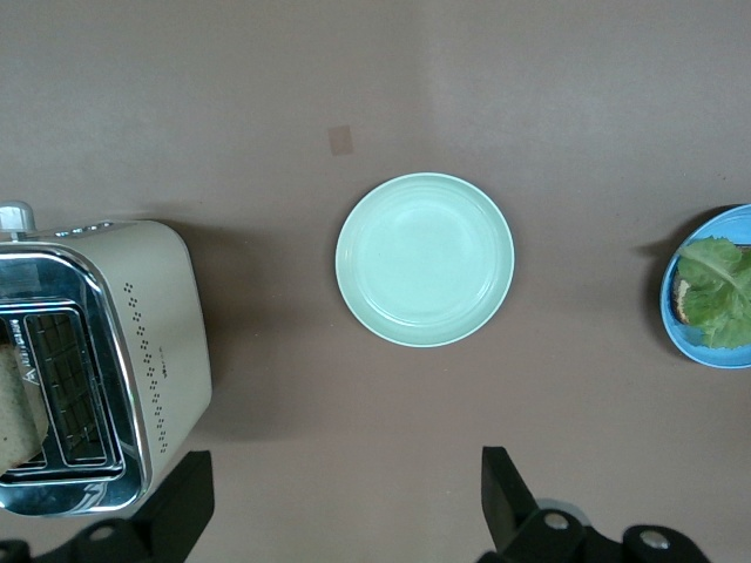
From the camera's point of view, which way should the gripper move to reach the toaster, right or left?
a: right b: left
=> b
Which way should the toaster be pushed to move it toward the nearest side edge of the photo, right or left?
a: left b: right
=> a
